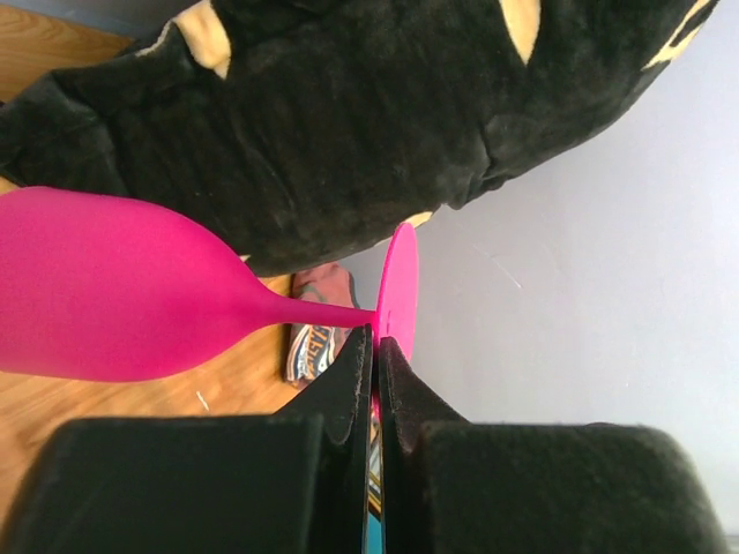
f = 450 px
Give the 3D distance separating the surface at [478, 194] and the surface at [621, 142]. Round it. 36 cm
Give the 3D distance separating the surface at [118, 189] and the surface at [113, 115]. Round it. 6 cm
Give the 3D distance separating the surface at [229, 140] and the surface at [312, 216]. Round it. 9 cm
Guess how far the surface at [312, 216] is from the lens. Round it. 41 cm
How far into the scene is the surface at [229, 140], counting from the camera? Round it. 36 cm
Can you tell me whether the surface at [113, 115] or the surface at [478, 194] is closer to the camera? the surface at [113, 115]
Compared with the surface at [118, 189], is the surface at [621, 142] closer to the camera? no
